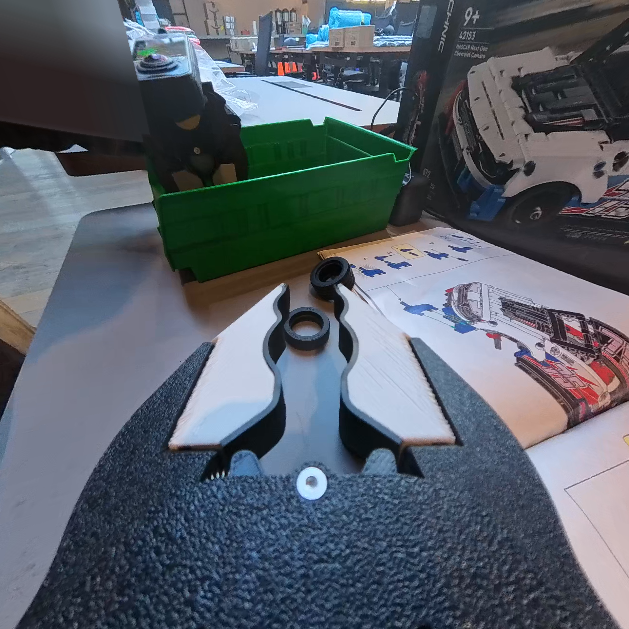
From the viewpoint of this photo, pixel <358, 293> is 10.3 in away.
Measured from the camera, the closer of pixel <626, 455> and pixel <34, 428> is pixel <626, 455>.
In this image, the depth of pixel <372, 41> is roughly 90.0 in.
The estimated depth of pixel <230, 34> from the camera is 187.4 in.
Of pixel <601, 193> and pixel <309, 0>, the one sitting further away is pixel <309, 0>.
